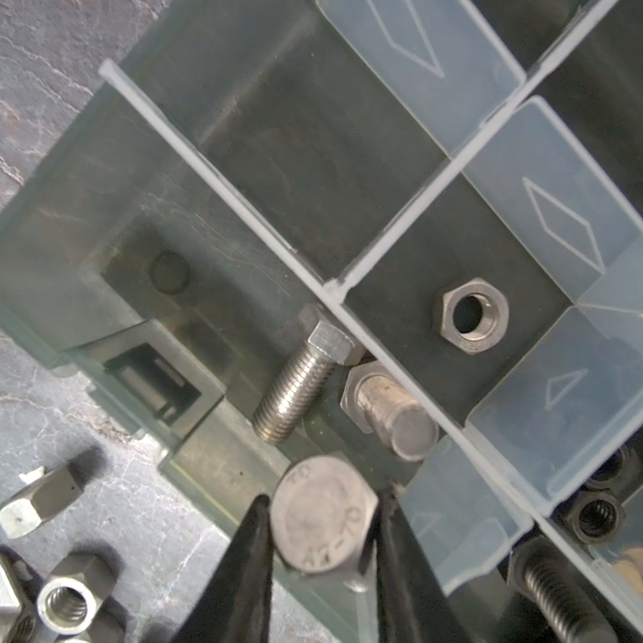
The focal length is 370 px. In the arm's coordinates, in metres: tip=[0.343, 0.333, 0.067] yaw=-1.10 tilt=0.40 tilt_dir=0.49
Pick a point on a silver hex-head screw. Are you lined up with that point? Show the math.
Silver hex-head screw: pixel (324, 535)
Where the gripper would land: (318, 517)
Error right in the image ≈ 0.001 m
Error up in the image ≈ 0.007 m, after correcting for the viewing angle (in raw pixels, the point is below the landing spot)
Image right, in the arm's axes = (cos(yaw), sin(yaw)) = (cos(-1.10), sin(-1.10)) = (0.454, -0.891)
Image up, in the arm's axes = (-sin(yaw), cos(yaw)) = (0.891, 0.454)
Move = error right × image right + error up × image up = 0.001 × (0.454, -0.891) + 0.007 × (0.891, 0.454) = (0.007, 0.002) m
Target = tip + move = (0.343, 0.333) + (0.007, 0.002) = (0.350, 0.335) m
Distance to move = √(0.007² + 0.002²) = 0.007 m
Lined up (within 0.02 m)? 0.007 < 0.02, so yes
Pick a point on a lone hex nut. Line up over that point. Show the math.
Lone hex nut: pixel (471, 320)
Where the gripper would land: (318, 517)
Error right in the image ≈ 0.058 m
Error up in the image ≈ 0.043 m
Image right, in the arm's axes = (cos(yaw), sin(yaw)) = (cos(-1.10), sin(-1.10)) = (0.454, -0.891)
Image up, in the arm's axes = (-sin(yaw), cos(yaw)) = (0.891, 0.454)
Move = error right × image right + error up × image up = 0.058 × (0.454, -0.891) + 0.043 × (0.891, 0.454) = (0.065, -0.032) m
Target = tip + move = (0.343, 0.333) + (0.065, -0.032) = (0.408, 0.301) m
Distance to move = √(0.065² + (-0.032)²) = 0.072 m
Already lined up (within 0.02 m)? 0.072 ≥ 0.02, so no
